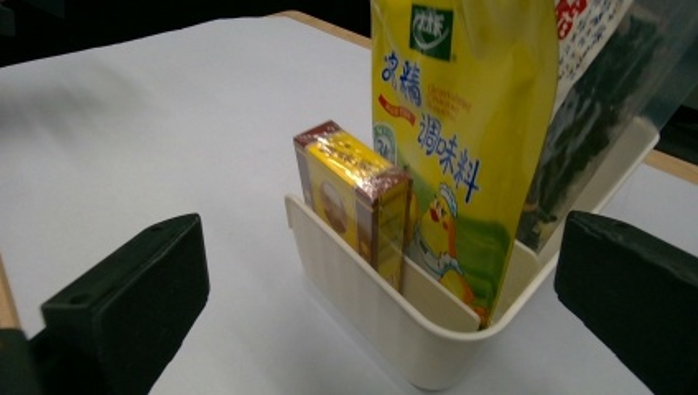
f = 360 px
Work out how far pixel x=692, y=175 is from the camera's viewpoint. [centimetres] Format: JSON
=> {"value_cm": 37.4}
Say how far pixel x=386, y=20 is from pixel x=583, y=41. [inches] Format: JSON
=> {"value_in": 4.0}
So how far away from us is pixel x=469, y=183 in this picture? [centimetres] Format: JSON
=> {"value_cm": 14.3}
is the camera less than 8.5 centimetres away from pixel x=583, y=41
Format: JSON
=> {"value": false}
